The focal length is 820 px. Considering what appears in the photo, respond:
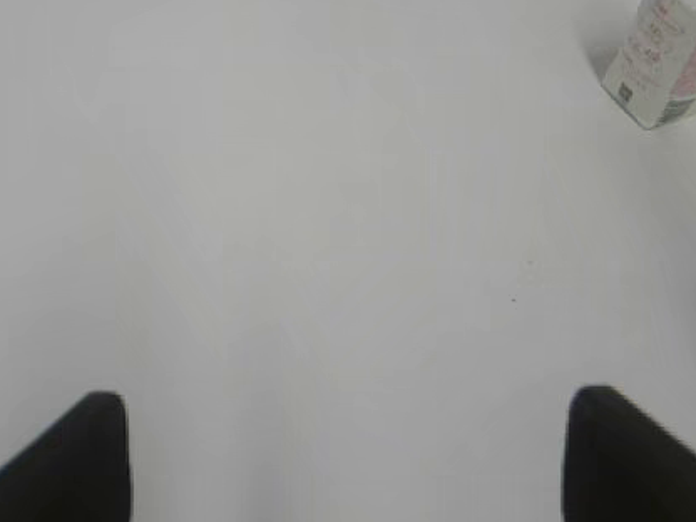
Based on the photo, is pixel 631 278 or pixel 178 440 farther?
pixel 631 278

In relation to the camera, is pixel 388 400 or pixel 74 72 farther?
pixel 74 72

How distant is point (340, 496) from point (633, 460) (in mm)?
289

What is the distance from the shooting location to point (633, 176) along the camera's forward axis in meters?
0.523

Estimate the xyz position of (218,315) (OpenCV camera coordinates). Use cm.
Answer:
(-6.7, 2.8, 42.7)

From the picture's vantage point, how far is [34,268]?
433mm

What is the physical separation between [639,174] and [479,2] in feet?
0.639

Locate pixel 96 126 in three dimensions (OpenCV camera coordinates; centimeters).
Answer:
(-15.6, -8.3, 50.2)

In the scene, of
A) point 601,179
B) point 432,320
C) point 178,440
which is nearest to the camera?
point 178,440

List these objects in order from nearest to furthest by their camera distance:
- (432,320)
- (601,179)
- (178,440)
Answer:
(178,440)
(432,320)
(601,179)

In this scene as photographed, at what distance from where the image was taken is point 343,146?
20.27 inches

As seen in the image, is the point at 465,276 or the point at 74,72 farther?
the point at 74,72

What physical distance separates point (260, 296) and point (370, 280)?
2.42 inches

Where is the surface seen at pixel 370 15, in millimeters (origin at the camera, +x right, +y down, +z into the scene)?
(17, -182, 602)

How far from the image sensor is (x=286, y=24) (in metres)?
0.586

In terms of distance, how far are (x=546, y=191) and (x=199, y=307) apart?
0.225 meters

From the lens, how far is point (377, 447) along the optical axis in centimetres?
39.2

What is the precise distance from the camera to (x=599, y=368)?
433 millimetres

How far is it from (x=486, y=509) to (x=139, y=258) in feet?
0.712

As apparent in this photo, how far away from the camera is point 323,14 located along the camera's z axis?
0.597 metres

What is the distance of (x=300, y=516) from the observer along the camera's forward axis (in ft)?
1.211

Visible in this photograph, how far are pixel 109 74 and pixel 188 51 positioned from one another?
57mm

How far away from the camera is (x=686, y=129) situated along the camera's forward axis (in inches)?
21.93
